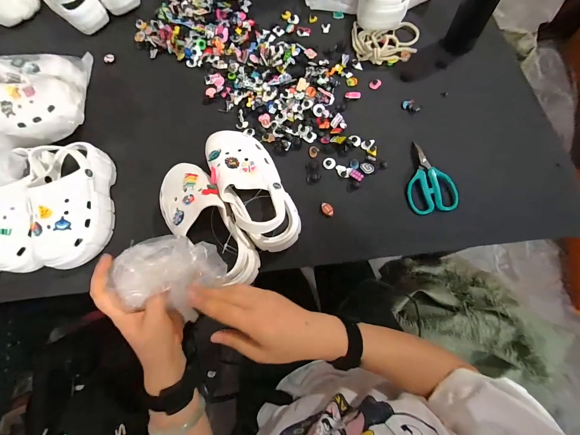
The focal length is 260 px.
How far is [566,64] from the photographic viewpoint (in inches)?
55.79

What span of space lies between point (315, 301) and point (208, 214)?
43.3 centimetres

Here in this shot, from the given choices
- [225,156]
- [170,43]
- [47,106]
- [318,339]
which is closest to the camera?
[318,339]

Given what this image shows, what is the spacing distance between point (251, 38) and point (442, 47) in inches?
17.39

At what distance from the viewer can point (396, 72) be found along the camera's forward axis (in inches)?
23.12

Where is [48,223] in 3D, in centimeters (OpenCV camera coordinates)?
(-42.8, 1.1, 46.3)

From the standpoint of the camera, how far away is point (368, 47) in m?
0.590

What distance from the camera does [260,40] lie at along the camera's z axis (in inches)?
25.59

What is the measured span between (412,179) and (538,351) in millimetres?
668

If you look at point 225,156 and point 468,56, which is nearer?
point 225,156

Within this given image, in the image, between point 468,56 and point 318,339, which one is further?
point 468,56

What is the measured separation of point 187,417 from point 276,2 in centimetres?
91.6

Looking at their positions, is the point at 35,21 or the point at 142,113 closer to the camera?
the point at 142,113

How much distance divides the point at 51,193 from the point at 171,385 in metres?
0.402

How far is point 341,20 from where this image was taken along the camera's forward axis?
66.0 centimetres

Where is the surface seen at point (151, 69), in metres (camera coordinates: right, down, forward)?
(-0.354, -0.378, 0.667)

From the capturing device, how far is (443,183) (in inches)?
19.11

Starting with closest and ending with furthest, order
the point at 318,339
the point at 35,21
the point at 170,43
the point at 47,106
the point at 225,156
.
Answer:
the point at 318,339 < the point at 225,156 < the point at 47,106 < the point at 170,43 < the point at 35,21

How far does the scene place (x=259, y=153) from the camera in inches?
19.43

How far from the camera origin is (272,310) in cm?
29.5

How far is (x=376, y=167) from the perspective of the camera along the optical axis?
20.22 inches

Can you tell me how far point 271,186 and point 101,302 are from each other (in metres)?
0.284

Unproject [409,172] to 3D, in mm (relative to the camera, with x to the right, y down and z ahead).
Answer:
(230, -86, 502)
